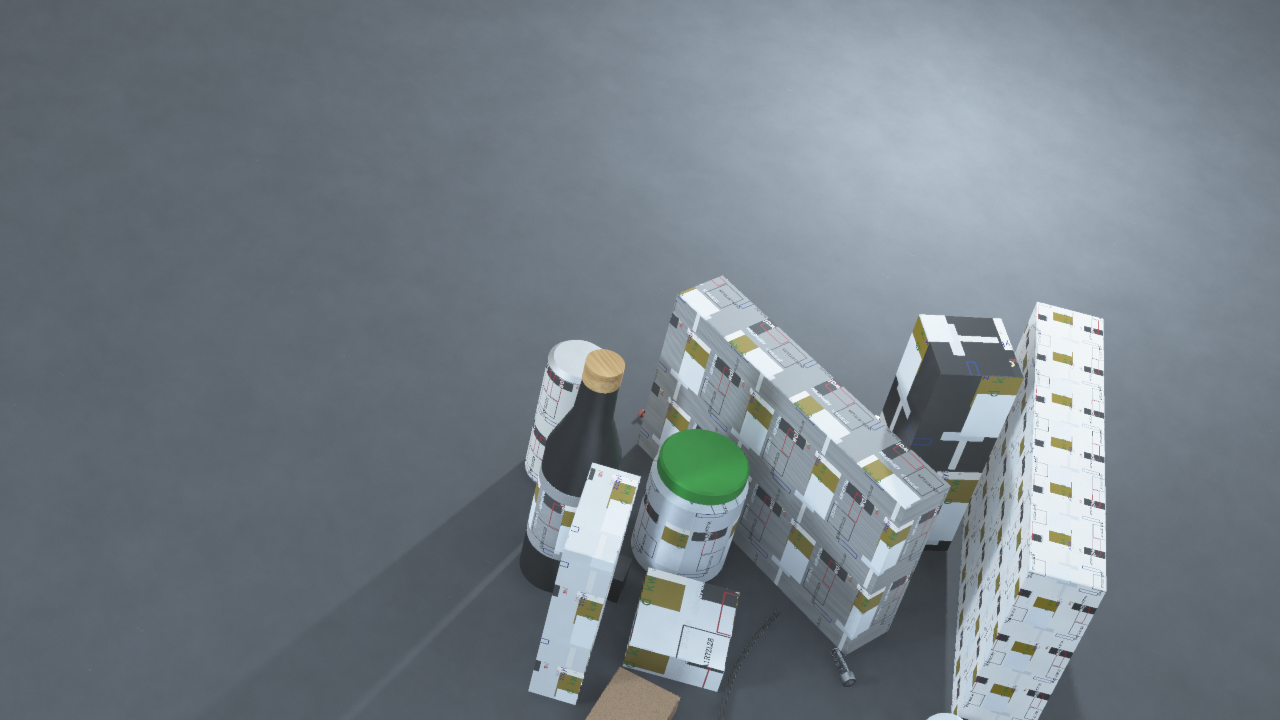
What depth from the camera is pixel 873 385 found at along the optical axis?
1881mm

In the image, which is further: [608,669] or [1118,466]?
[1118,466]

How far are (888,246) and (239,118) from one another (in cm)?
66.9

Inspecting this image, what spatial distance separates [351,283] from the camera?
1845 mm

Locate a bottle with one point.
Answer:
(572, 466)

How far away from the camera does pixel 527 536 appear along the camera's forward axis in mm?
1606

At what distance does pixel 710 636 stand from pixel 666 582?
0.06m

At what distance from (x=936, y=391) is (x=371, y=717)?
511 millimetres

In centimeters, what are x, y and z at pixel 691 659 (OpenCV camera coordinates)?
(4.0, 23.4, 155.9)

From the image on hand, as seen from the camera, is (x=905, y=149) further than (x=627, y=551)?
Yes

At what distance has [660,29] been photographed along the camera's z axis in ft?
7.41

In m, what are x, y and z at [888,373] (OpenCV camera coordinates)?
(0.237, 0.013, 1.898)

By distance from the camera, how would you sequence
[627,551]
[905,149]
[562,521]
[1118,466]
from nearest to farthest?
[562,521]
[627,551]
[1118,466]
[905,149]

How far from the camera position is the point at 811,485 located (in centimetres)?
159.0

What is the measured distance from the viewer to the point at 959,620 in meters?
1.67

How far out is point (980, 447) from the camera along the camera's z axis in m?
1.65

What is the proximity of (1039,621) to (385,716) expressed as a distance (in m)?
0.49

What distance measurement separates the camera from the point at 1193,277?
2.11 m
